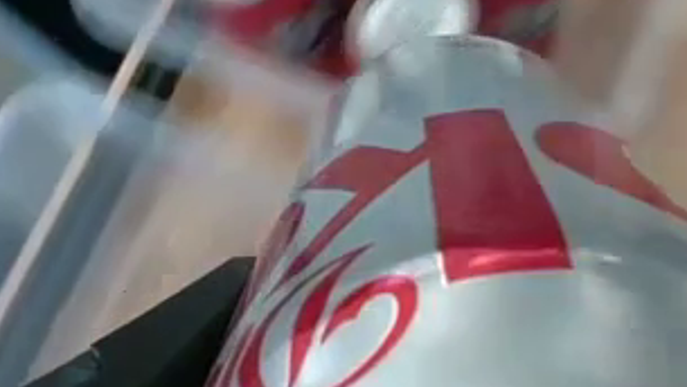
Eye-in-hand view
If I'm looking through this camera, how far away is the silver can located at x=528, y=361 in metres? 0.061 m
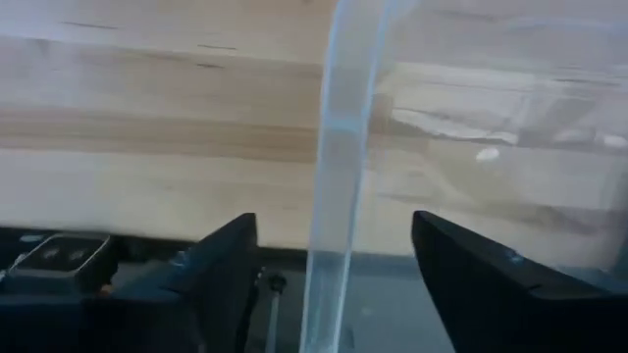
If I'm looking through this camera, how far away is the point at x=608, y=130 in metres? 0.229 m
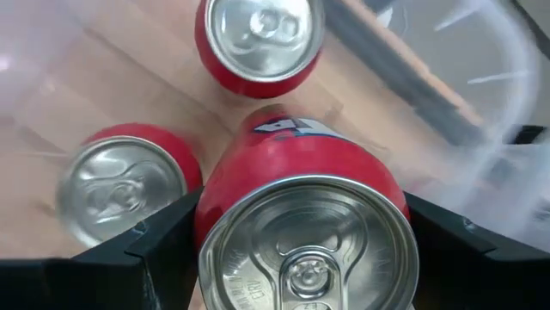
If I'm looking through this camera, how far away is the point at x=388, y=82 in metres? 0.273 m
